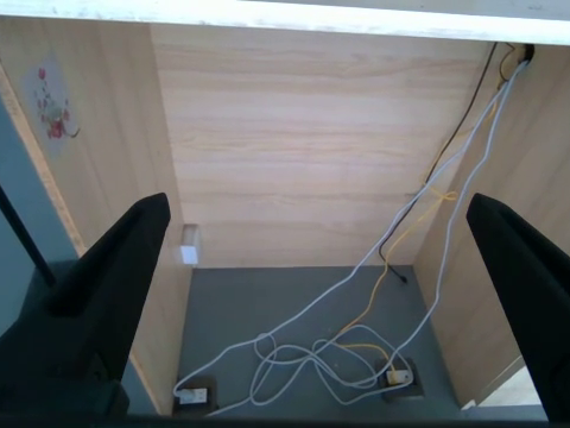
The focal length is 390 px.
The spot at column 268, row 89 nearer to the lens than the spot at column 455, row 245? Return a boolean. true
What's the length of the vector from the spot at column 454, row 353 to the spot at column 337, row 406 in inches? 13.6
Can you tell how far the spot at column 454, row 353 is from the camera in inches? 42.2
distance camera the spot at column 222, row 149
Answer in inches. 37.5
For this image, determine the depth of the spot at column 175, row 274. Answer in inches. 39.9
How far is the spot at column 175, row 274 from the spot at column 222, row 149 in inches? 13.2
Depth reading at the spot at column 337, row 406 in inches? 40.8
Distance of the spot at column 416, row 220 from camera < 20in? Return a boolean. false
